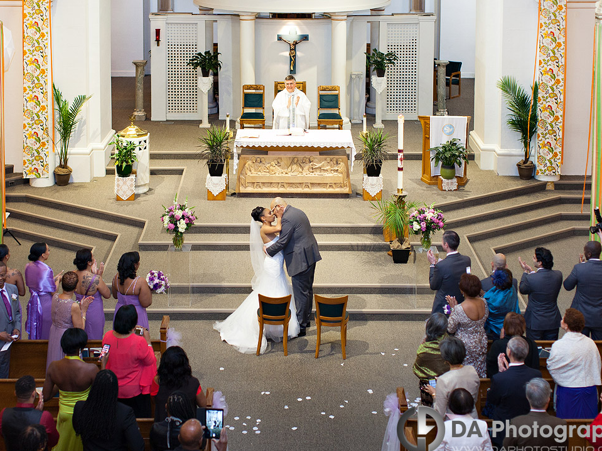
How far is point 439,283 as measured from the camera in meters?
8.57

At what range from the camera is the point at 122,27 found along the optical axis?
22240 millimetres

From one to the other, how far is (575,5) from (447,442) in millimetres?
10233

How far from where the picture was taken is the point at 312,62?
17334 mm

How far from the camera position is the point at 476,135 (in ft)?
51.6

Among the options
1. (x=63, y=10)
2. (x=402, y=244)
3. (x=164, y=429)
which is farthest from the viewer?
(x=63, y=10)

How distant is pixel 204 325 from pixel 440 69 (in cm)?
966

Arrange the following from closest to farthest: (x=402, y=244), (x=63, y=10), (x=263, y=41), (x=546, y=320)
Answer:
(x=546, y=320)
(x=402, y=244)
(x=63, y=10)
(x=263, y=41)

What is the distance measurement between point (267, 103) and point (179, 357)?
40.2 feet

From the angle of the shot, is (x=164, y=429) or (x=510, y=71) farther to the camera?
(x=510, y=71)

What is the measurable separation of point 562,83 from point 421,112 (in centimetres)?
451

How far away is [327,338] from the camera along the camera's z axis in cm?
995

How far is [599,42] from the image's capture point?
10.7 metres

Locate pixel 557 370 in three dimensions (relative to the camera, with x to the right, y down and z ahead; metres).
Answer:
(1.94, 1.10, 6.92)

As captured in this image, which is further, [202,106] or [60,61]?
[202,106]

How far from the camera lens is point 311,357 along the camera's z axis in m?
9.47

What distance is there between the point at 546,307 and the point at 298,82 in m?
9.02

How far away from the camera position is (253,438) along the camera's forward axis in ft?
25.3

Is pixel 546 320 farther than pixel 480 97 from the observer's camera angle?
No

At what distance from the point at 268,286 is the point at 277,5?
781 centimetres

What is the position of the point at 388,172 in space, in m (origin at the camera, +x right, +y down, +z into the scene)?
(1.45, -0.87, 14.97)

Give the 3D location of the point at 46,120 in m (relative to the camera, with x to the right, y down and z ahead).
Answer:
(-3.91, -1.62, 13.76)

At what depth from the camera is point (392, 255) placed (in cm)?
1179
